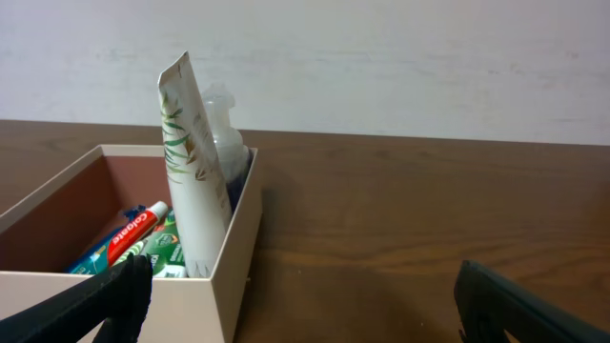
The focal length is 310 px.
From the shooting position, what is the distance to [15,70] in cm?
60.7

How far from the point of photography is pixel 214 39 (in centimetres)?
54.5

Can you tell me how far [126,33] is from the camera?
553 millimetres

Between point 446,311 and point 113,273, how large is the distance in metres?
0.285

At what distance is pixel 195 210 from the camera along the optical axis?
0.219 meters

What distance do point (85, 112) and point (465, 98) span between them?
29.81 inches

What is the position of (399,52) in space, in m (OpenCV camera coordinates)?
(0.169, -0.202, 0.532)

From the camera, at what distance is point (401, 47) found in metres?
0.527

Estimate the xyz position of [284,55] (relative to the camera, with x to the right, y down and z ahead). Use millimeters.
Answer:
(-31, -203, 550)

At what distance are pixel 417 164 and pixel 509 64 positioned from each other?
0.781 ft

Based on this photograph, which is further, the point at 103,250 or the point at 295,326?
the point at 103,250

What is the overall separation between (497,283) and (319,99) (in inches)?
21.04

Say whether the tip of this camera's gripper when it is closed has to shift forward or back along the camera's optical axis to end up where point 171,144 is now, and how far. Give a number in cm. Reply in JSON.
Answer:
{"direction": "forward", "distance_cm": 9.1}

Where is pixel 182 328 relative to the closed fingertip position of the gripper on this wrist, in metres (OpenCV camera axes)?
(-0.085, 0.078, 0.124)

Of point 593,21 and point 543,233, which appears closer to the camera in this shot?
point 543,233

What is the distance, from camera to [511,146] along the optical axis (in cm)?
57.4

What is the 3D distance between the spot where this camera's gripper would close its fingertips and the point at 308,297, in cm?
21.3

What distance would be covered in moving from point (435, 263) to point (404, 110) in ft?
1.104

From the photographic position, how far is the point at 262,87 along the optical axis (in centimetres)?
58.3

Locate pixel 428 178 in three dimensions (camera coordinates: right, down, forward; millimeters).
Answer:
(194, 13, 475)

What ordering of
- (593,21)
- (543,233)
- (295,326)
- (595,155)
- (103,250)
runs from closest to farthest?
(295,326) → (103,250) → (543,233) → (593,21) → (595,155)

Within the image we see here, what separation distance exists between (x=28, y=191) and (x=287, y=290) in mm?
406

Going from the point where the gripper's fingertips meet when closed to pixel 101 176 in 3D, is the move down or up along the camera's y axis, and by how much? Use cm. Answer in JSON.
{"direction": "up", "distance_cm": 2.7}

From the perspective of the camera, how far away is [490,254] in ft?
1.104

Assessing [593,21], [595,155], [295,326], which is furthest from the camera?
[595,155]

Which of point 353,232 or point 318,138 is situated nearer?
point 353,232

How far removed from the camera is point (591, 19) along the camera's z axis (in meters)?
0.487
